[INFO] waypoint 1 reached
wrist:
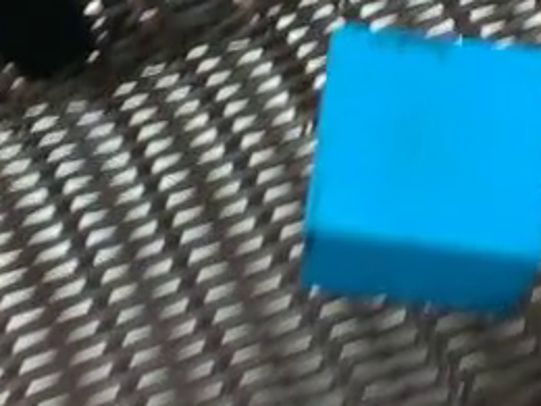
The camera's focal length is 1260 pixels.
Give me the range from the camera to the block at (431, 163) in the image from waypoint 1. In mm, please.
approx. 293 millimetres

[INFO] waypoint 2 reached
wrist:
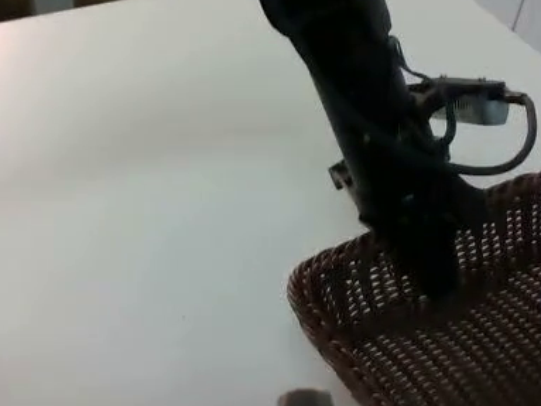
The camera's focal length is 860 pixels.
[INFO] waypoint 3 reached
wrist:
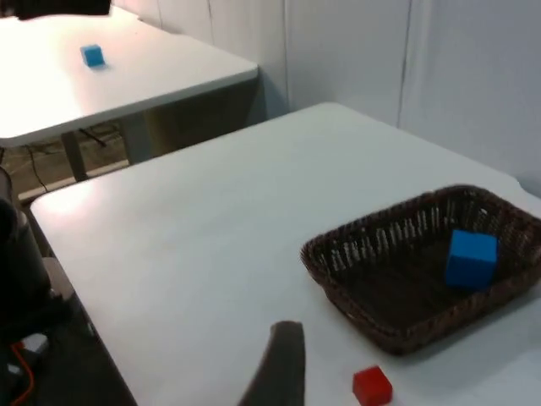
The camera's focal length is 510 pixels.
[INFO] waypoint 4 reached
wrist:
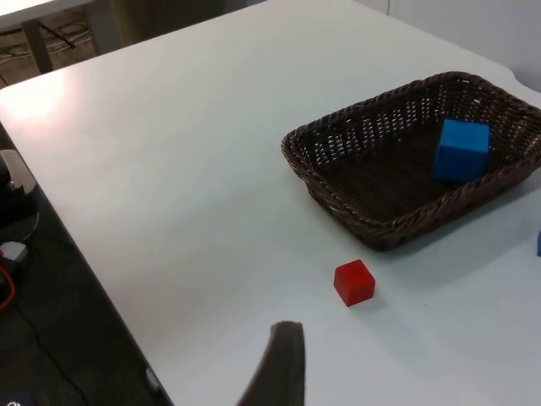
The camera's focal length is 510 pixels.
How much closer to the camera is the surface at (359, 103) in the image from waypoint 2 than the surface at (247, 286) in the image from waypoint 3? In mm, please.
157 millimetres

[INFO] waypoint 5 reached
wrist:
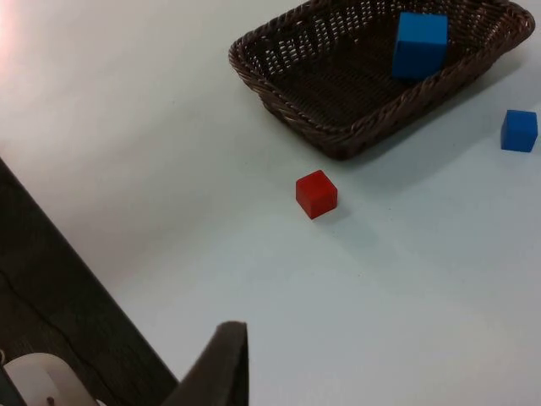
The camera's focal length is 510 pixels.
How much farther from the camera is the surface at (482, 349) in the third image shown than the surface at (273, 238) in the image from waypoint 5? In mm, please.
101 millimetres

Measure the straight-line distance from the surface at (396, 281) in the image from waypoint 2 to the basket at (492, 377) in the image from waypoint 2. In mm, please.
approx. 95 millimetres

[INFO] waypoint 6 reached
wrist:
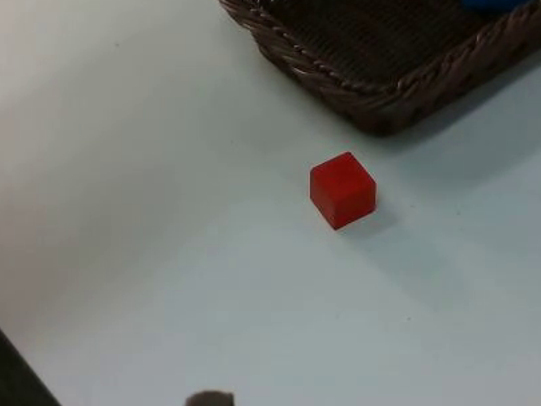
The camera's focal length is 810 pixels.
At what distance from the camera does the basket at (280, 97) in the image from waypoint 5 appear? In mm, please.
approx. 509 millimetres

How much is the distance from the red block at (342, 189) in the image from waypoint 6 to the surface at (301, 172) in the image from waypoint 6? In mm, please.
approx. 54 millimetres

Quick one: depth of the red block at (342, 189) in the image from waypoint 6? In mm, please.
approx. 470 millimetres

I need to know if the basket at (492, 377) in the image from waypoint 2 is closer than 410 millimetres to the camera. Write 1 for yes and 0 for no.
0

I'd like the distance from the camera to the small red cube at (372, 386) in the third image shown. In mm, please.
approx. 511 millimetres

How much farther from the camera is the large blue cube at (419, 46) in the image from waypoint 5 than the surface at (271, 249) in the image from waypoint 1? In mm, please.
191 millimetres

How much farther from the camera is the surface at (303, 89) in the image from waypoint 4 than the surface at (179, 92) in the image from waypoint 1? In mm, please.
433 millimetres

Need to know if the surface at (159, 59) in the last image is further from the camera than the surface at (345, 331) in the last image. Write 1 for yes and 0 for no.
1

